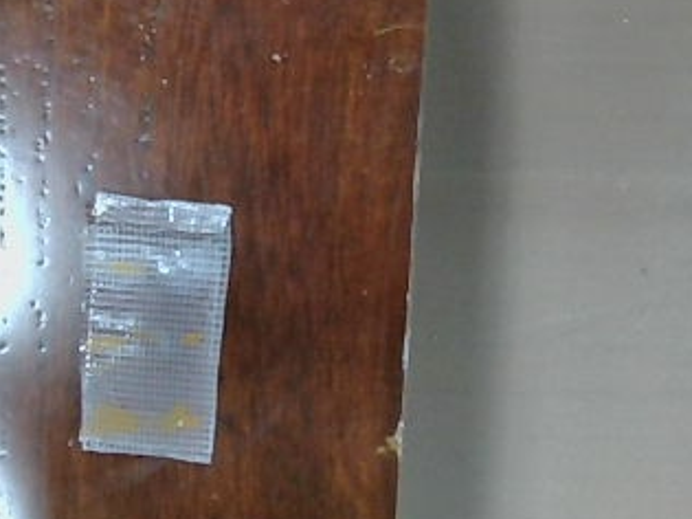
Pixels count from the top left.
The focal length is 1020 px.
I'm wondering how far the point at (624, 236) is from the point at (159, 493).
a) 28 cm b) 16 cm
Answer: a
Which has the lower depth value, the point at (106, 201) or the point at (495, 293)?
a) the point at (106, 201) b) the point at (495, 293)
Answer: a
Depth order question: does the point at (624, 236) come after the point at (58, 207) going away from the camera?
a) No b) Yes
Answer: b
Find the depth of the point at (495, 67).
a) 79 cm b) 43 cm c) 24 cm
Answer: b
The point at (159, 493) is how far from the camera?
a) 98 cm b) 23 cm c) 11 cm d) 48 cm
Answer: b
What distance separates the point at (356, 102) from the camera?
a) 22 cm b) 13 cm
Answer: a
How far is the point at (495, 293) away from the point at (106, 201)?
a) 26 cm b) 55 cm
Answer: a
